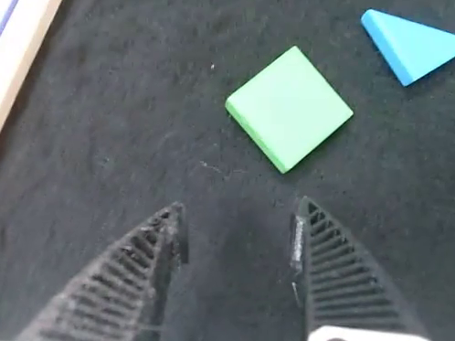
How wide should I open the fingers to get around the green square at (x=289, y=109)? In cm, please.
Probably around 3.7 centimetres.

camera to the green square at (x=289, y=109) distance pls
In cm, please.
It's about 15.6 centimetres away.

